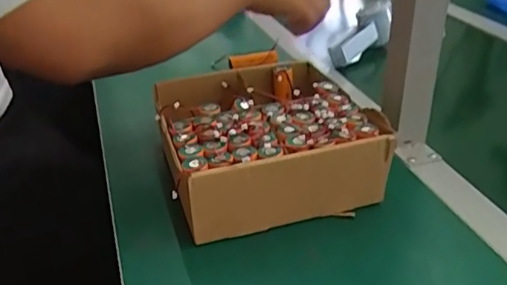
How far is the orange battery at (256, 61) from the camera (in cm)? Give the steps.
Edges: (228, 63), (278, 56)
Actual size ≈ 6.8 cm
Size in the image = sqrt((278 - 228)^2 + (63 - 56)^2) = 50 px
Focal length ≈ 530 px
Depth = focal length * actual size / size in the image = 530 * 6.8 / 50 = 72.1 cm
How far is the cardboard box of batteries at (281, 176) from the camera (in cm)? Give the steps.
Edges: (167, 164), (389, 122)
Actual size ≈ 22.2 cm
Size in the image = sqrt((389 - 167)^2 + (164 - 122)^2) = 226 px
Depth = focal length * actual size / size in the image = 530 * 22.2 / 226 = 52.1 cm
